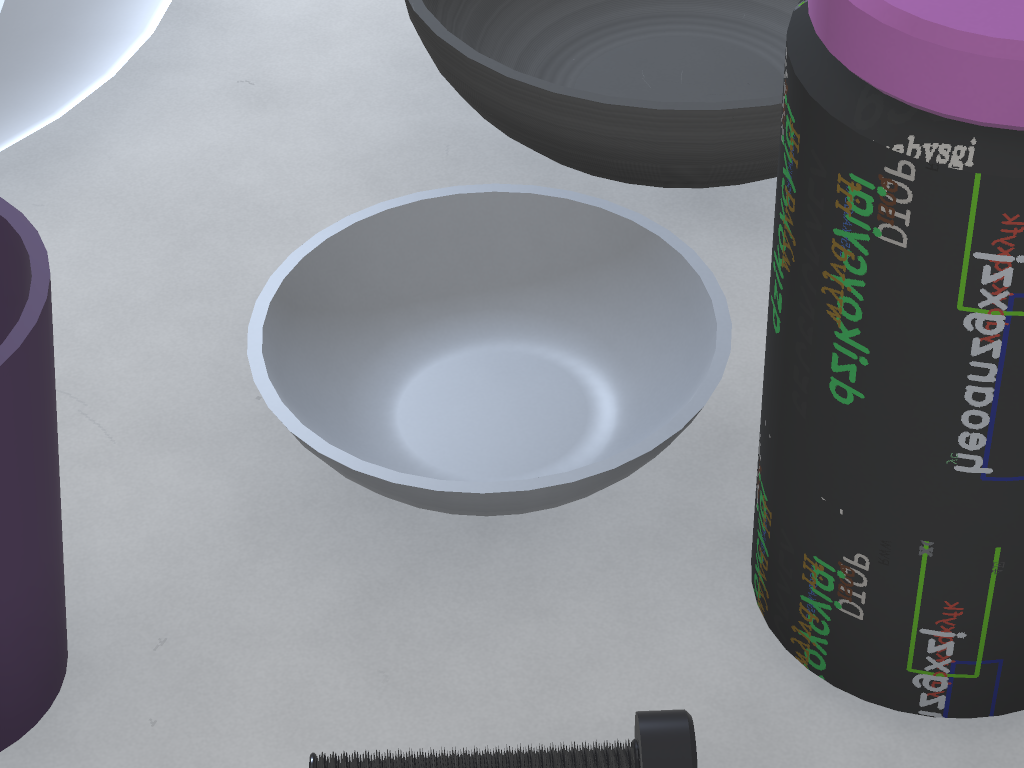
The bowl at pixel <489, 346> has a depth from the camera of 48.5 centimeters.
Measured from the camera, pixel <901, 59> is 32.3 centimeters away.
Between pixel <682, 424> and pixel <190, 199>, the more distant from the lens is pixel <190, 199>.
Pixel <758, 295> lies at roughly 50.3 centimeters from the camera.
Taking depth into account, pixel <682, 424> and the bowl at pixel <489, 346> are 6.9 centimeters apart.
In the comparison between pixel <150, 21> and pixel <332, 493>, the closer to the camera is pixel <332, 493>.
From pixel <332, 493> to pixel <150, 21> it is 16.7 centimeters.
